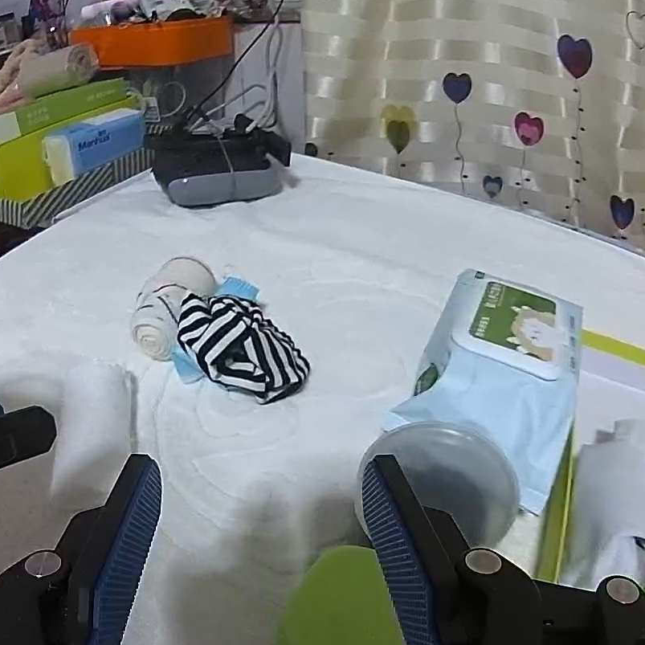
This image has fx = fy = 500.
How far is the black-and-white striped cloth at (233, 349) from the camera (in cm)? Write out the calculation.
Actual span ≈ 5.0 cm
Opposite edges: (207, 376), (266, 318)
Span in the image = √((266 − 207)² + (376 − 318)²) = 83 px
Depth = focal length × actual span ÷ span in the image = 500 × 5.0 ÷ 83 = 30.1 cm
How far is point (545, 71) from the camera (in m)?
0.54
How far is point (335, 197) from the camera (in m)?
0.54
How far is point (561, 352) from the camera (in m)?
0.23
